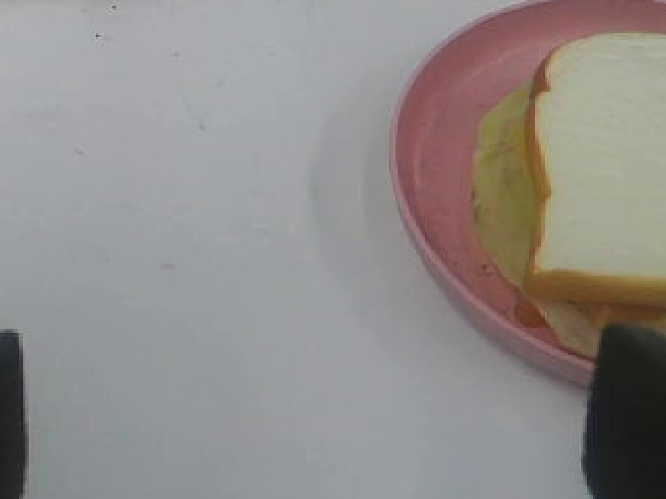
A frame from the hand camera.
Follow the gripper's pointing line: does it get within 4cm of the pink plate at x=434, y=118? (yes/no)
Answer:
No
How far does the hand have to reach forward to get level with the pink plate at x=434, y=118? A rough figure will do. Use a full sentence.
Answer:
The pink plate at x=434, y=118 lies ahead of the gripper tips, along the gripper axis, by 32cm.
